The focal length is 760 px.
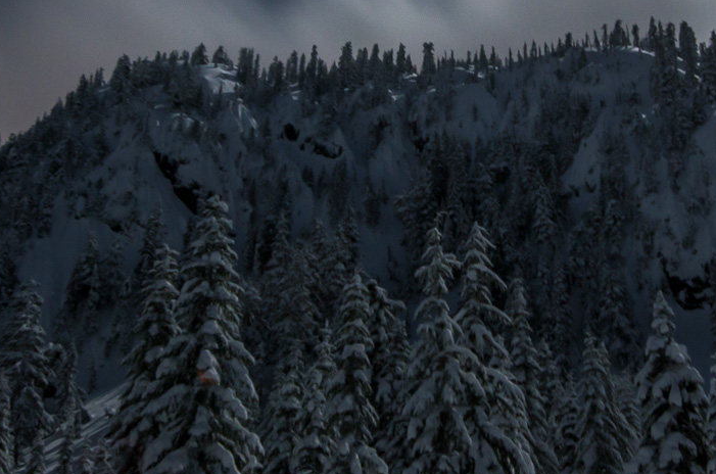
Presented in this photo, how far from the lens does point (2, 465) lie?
61811 millimetres

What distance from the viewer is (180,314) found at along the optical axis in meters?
26.9

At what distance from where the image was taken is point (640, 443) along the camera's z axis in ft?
95.6

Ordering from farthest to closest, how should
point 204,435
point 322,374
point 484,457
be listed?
point 322,374 → point 204,435 → point 484,457

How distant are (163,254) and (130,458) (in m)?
6.96

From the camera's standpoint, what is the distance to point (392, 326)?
45229 mm

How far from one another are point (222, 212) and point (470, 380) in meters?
11.2

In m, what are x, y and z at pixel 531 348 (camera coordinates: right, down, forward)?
(10.58, 6.60, 45.97)

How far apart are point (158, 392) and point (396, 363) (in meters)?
19.3

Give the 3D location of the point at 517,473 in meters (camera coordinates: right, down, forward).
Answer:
(4.57, 6.48, 22.01)

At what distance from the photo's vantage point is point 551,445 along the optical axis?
4820 centimetres

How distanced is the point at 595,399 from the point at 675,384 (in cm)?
718

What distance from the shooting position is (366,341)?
35.0m

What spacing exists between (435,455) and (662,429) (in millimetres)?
11694

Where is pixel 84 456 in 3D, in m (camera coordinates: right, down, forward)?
(-19.25, 15.45, 61.90)

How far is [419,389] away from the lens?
69.5ft

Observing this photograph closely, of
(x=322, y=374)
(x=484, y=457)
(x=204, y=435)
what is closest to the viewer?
(x=484, y=457)

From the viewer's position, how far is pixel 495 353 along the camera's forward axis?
24.3m

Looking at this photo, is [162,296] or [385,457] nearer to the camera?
[162,296]

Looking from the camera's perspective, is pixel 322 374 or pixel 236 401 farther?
pixel 322 374

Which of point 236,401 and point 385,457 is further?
point 385,457

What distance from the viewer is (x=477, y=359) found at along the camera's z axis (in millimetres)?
21313

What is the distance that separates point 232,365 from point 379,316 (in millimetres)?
18769
